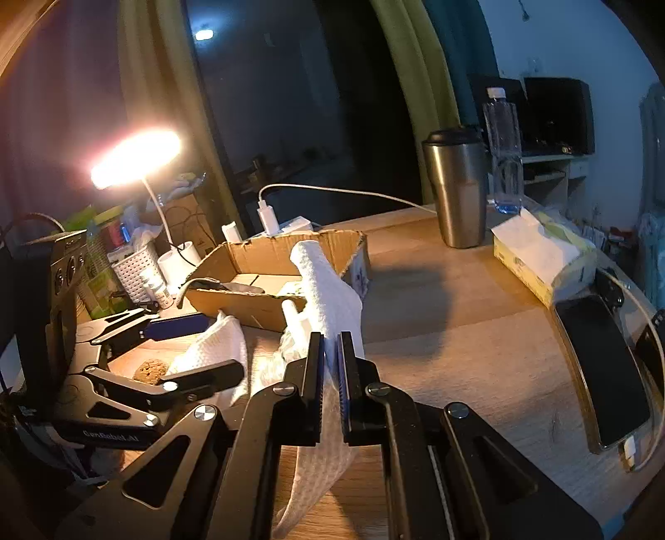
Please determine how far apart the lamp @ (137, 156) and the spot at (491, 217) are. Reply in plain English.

I'd say 59.7 centimeters.

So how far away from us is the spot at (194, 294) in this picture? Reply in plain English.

About 31.9 centimeters from the camera.

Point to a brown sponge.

(152, 371)

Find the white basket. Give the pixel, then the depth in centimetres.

(135, 268), 42.8 centimeters

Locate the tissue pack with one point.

(545, 262)

